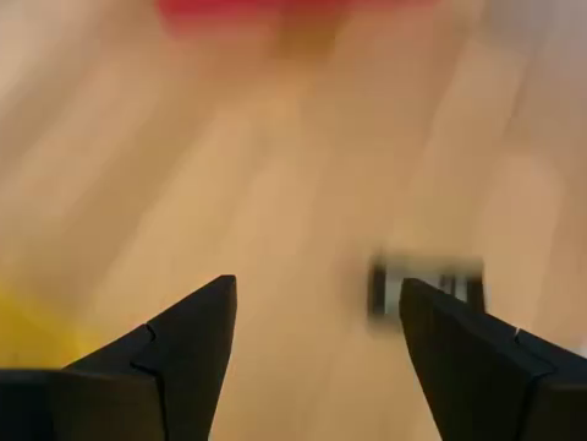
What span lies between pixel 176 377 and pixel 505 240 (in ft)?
0.788

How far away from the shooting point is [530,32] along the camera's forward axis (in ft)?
1.056

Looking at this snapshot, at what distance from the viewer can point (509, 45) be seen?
315mm

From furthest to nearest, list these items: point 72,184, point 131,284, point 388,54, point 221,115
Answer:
point 388,54 > point 221,115 > point 72,184 > point 131,284

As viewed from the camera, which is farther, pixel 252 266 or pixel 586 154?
pixel 586 154

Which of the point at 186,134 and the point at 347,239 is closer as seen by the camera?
the point at 347,239

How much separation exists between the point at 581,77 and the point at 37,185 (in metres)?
0.397

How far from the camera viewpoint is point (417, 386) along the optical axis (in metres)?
0.213

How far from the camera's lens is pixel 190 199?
0.249 metres

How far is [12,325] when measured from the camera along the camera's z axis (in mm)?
213

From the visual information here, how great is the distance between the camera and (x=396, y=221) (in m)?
0.251

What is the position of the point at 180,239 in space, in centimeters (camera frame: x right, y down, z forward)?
(-6.9, 1.2, 23.8)

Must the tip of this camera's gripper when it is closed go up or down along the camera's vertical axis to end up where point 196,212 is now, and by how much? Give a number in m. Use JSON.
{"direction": "up", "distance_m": 0.025}

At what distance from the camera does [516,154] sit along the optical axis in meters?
0.275

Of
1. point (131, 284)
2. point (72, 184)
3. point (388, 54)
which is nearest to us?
point (131, 284)

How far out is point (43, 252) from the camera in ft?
0.754

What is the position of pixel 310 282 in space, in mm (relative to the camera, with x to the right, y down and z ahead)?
(9, 36, 232)

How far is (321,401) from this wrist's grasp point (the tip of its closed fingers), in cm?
12.4

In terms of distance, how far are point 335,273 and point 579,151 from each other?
0.196m

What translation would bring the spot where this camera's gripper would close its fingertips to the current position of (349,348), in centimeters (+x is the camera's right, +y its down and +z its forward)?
(2.4, 5.0, 10.9)

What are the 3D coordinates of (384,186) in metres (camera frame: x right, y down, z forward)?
(0.059, -0.022, 0.260)

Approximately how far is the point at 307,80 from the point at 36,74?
198 millimetres

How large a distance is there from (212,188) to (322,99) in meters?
0.103

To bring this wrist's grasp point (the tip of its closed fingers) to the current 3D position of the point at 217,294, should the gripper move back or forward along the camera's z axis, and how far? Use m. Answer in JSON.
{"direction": "back", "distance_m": 0.020}

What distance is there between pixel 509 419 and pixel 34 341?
0.763 ft

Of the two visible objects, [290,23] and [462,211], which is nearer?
[462,211]

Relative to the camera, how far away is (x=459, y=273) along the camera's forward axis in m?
0.238
